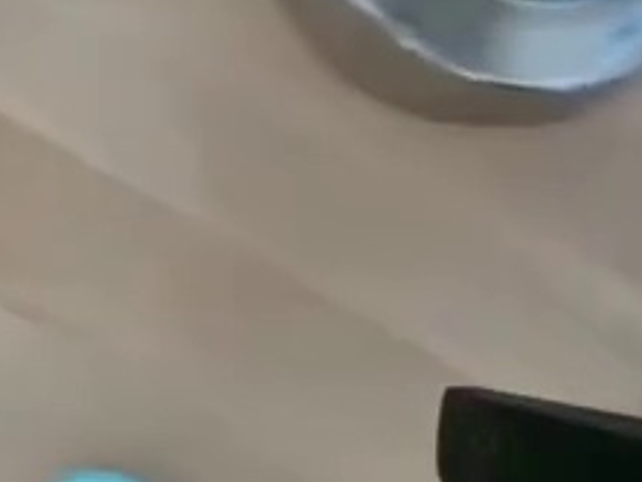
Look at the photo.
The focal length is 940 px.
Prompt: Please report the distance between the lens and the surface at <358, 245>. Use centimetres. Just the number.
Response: 27.7

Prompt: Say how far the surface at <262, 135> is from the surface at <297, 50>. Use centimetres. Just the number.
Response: 2.8

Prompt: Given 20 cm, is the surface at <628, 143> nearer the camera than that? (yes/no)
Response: No

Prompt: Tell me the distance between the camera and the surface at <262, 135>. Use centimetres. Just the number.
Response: 27.6

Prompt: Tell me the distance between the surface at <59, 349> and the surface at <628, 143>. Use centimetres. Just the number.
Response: 17.7

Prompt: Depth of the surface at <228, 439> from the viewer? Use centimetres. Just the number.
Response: 25.9

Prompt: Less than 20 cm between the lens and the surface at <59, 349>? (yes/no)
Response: No

